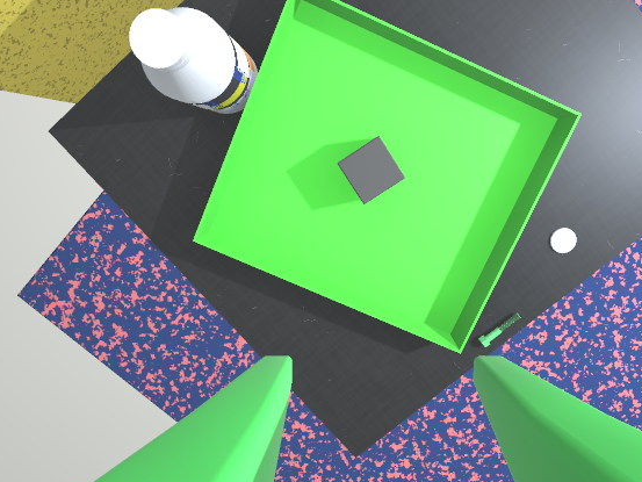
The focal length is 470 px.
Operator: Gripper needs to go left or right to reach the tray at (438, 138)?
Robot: Right.
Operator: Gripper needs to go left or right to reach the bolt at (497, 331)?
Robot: Right.
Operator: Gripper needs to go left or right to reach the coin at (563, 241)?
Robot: Right.
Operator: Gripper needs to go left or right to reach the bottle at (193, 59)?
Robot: Left.
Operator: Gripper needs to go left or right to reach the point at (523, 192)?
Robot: Right.
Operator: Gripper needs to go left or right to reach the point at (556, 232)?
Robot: Right.
